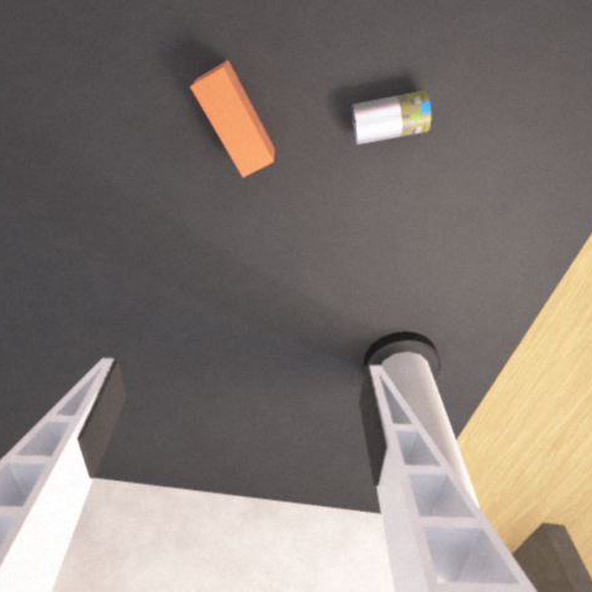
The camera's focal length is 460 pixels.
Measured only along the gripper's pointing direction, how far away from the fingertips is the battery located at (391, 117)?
about 29.7 cm
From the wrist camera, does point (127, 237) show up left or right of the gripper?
left
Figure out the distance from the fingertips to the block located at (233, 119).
about 29.4 cm
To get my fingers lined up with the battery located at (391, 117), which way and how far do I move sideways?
right by 10.0 cm
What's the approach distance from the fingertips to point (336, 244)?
about 33.4 cm
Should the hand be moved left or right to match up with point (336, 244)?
right
